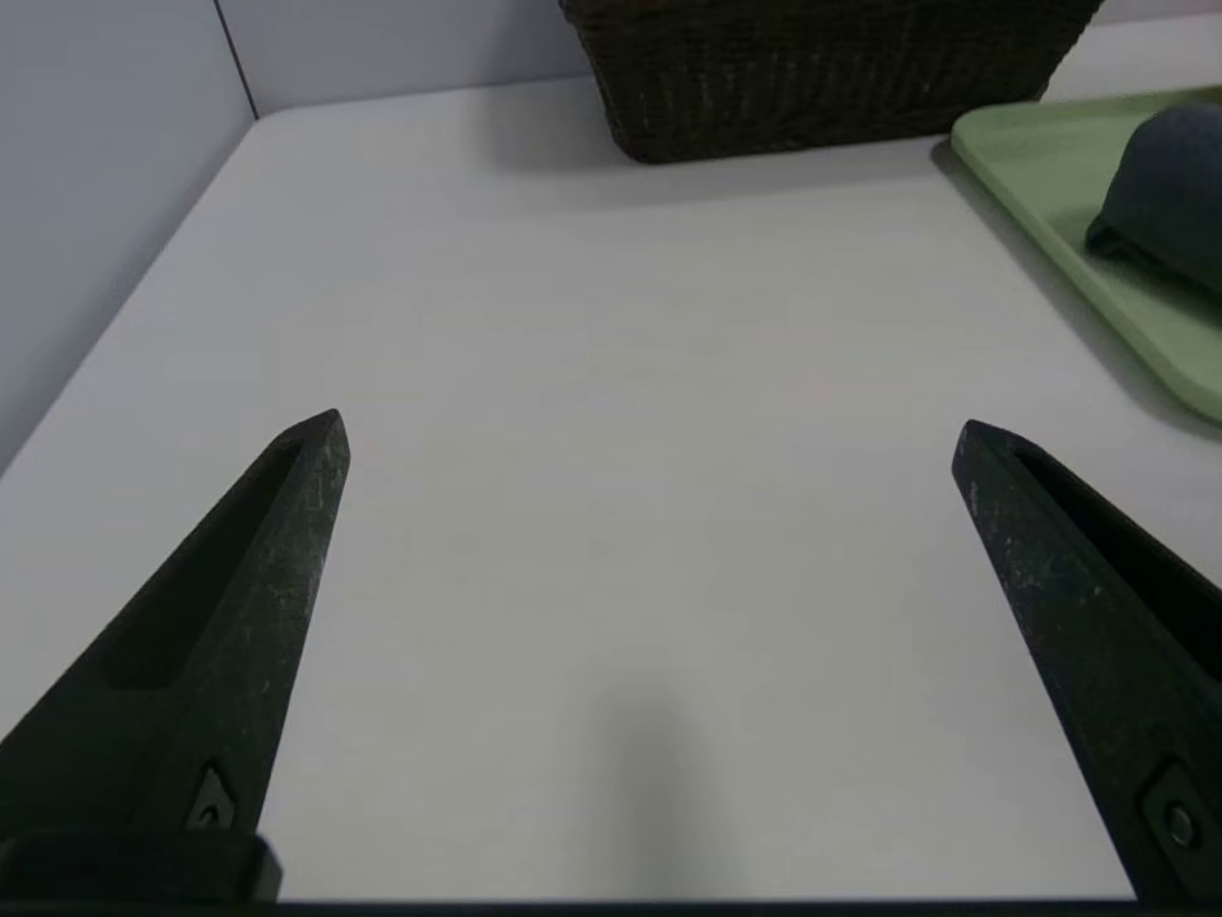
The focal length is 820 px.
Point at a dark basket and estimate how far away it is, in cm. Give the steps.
Location: (736, 78)
Opposite edges: (597, 81), (1046, 81)
Size in the image = 1046 − 597 = 449 px
Physical size ≈ 23.8 cm
Depth = focal length × physical size ÷ size in the image = 820 × 23.8 ÷ 449 = 43.5 cm
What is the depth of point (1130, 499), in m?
0.250
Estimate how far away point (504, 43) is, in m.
0.568
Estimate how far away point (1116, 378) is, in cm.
29.1
